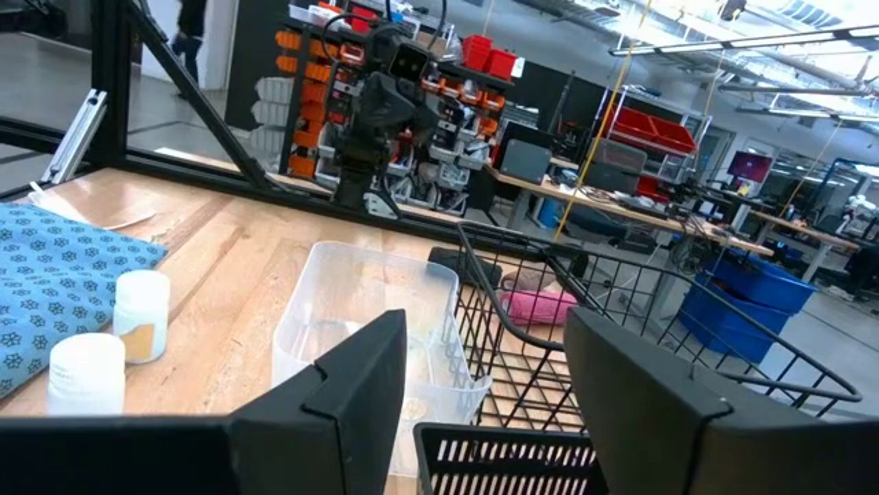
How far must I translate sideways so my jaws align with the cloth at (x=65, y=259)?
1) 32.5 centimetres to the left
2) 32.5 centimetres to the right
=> 1
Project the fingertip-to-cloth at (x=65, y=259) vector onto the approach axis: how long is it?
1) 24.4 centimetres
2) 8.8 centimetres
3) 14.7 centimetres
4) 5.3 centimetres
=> 1
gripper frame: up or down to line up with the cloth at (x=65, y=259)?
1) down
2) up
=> 1
